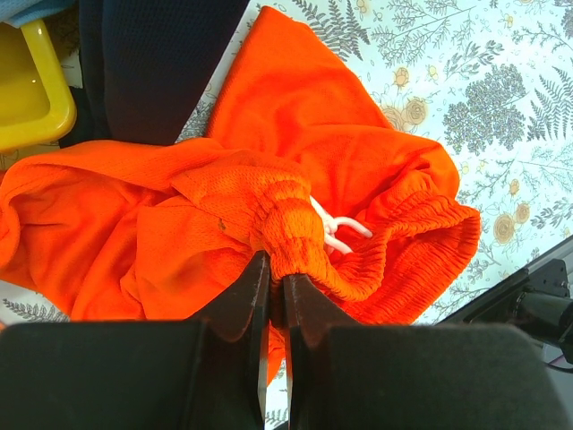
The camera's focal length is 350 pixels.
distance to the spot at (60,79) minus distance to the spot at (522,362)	16.8 cm
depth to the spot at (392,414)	2.9 cm
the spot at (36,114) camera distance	24.4 cm
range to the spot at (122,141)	20.9 cm
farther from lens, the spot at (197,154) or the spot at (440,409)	the spot at (197,154)
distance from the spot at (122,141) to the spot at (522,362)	22.0 cm
